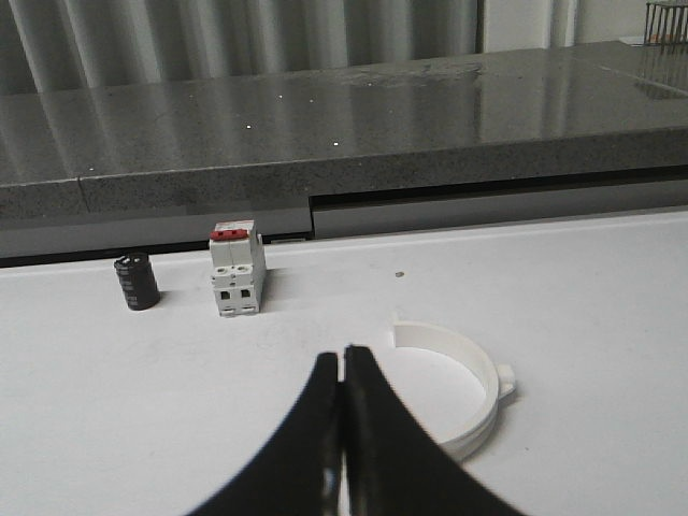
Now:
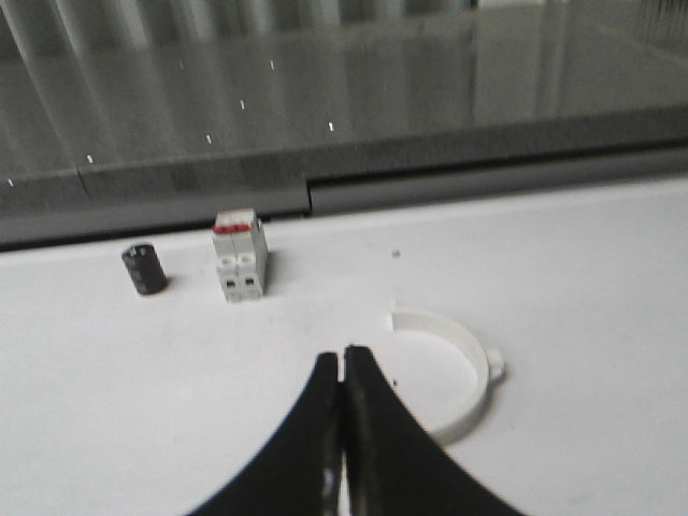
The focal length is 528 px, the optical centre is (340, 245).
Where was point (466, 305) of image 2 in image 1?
[472, 323]
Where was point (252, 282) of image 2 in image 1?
[247, 293]
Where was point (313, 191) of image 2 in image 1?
[315, 212]
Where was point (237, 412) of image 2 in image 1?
[224, 425]
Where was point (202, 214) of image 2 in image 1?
[202, 234]
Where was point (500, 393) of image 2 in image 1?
[511, 412]
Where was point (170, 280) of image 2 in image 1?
[163, 295]
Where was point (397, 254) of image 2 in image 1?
[400, 274]
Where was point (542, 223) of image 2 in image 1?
[551, 245]
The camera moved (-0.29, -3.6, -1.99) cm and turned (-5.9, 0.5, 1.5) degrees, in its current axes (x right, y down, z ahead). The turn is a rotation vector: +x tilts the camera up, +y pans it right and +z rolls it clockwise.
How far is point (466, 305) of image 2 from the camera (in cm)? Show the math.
In image 1: (472, 323)
Lens distortion: small
With the camera's turn undone = (472, 323) rotated by (5.9, -0.5, -1.5) degrees = (467, 265)
Parallax in y = 265 - 305 = -40 px
Pixels from centre = 265 - 245 = 20 px
Depth = (focal length · move down - pixels from centre · move ahead) / parallax = (528 · (-3.6) - 20 · (-1.99)) / (-40) = (-1900.8 - (-39.8)) / (-40) = -1861 / (-40) = 46.5 cm
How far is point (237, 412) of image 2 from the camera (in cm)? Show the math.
In image 1: (224, 425)
Lens distortion: small
With the camera's turn undone = (224, 425) rotated by (5.9, -0.5, -1.5) degrees = (227, 369)
Parallax in y = 369 - 412 = -43 px
Pixels from centre = 369 - 245 = 124 px
Depth = (focal length · move down - pixels from centre · move ahead) / parallax = (528 · (-3.6) - 124 · (-1.99)) / (-43) = (-1900.8 - (-246.76)) / (-43) = -1654.04 / (-43) = 38.5 cm
